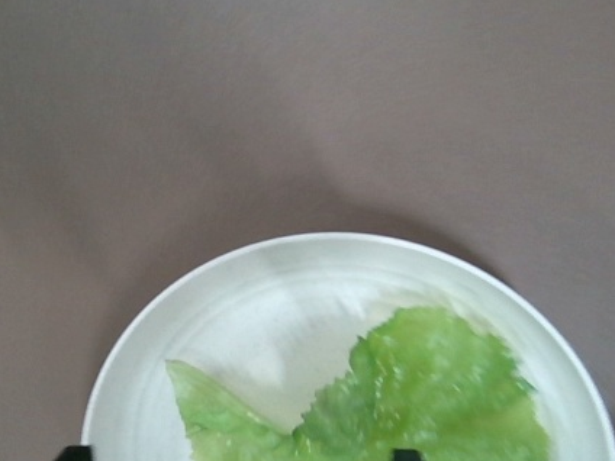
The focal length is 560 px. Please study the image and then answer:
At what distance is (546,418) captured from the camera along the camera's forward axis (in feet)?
0.760

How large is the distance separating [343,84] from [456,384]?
0.439 ft

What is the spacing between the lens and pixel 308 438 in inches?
9.32

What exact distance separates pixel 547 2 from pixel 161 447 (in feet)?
0.827

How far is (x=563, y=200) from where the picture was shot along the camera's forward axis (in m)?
0.241

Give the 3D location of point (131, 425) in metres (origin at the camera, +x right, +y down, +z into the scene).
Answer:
(-0.080, 0.089, 0.246)

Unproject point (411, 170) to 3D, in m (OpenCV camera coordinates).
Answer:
(0.044, -0.025, 0.245)

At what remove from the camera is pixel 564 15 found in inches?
9.20

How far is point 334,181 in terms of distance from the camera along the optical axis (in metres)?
0.248

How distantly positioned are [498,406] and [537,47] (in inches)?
5.80

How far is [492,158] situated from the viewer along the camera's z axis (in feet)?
0.792

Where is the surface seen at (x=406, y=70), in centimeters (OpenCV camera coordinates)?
(4.1, -6.6, 24.1)

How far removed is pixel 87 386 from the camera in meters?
0.268

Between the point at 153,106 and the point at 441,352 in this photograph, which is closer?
the point at 441,352

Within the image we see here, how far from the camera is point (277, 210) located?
0.824 ft

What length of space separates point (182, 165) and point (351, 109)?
0.079 m

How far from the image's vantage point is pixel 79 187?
0.258m

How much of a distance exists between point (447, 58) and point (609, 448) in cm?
16.7

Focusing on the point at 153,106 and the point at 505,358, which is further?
the point at 153,106

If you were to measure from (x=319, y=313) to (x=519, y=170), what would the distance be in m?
0.103
